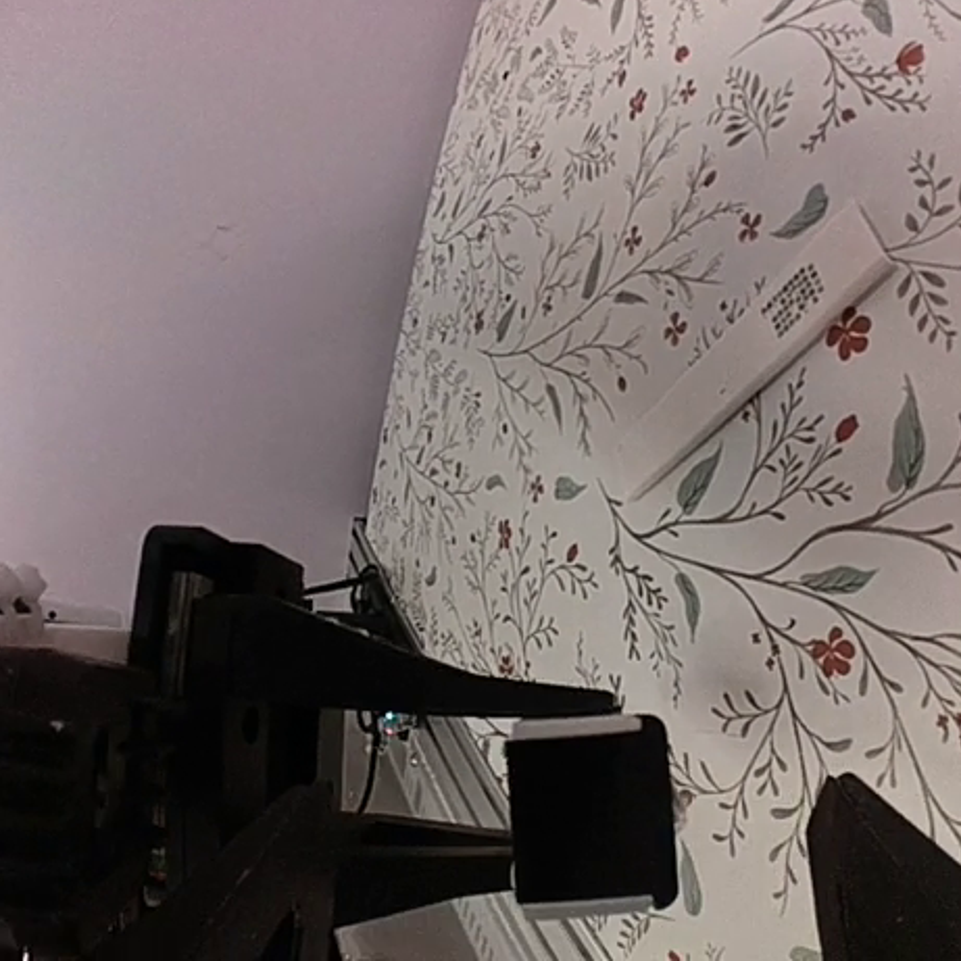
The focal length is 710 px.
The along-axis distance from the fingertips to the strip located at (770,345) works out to 15.8 centimeters.
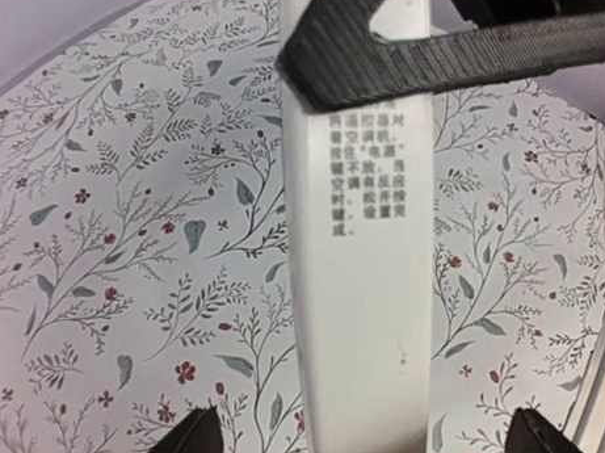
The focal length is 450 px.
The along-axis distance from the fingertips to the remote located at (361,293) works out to 1.0 centimeters.
